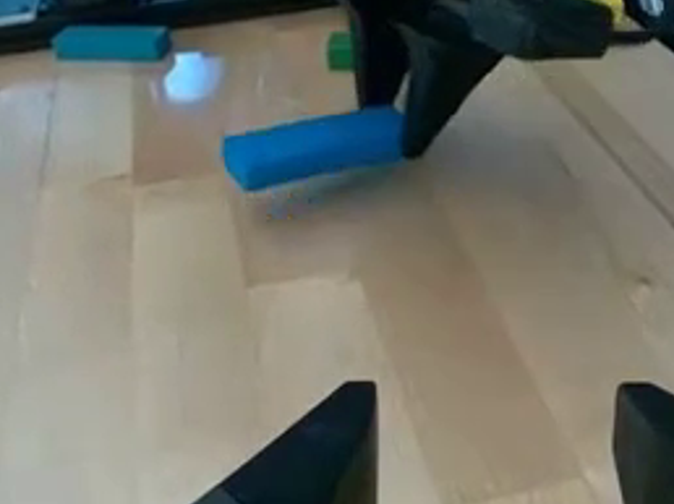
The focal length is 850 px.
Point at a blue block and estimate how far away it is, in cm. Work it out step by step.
Location: (325, 144)
Opposite edges: (225, 166), (401, 130)
Size in pixels = √((401 − 225)² + (166 − 130)²) = 180 px
Actual size ≈ 8.5 cm
Distance from the camera = focal length × actual size / size in pixels = 850 × 8.5 / 180 = 40.1 cm
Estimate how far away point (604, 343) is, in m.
0.321
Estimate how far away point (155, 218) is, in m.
0.401
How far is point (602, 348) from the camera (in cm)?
31.8
